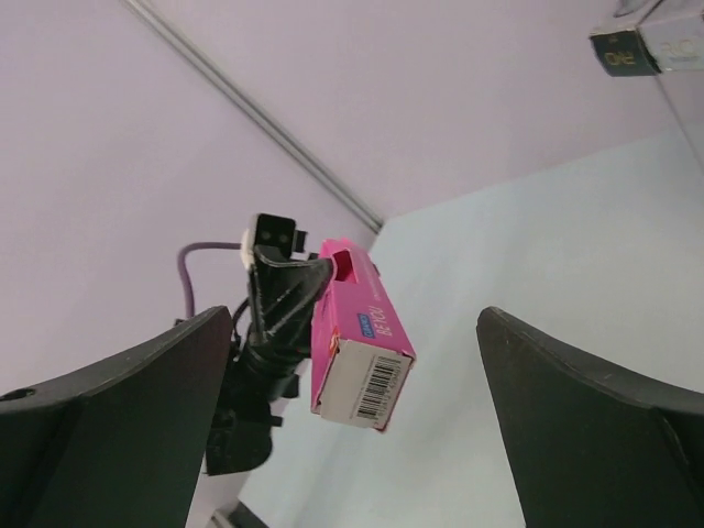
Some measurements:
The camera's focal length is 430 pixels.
How far left/right must the TCP travel to sit in line with the pink toothpaste carton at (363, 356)? Answer in millimetres.
Answer: right by 4 millimeters
